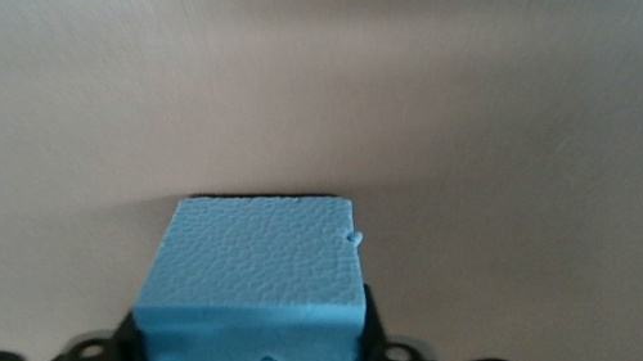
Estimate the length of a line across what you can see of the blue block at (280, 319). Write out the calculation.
Real size ≈ 5.8 cm
Endpoints: (135, 319), (363, 319)
Size in the image = 363 - 135 = 228 px
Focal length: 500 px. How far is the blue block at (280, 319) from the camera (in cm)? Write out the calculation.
Depth = focal length × real size / size in the image = 500 × 5.8 / 228 = 12.7 cm
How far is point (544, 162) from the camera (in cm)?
16.2
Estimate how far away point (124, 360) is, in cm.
11.9
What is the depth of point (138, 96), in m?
0.161
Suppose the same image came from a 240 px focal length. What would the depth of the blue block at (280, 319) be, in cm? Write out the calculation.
Depth = focal length × real size / size in the image = 240 × 5.8 / 228 = 6.1 cm
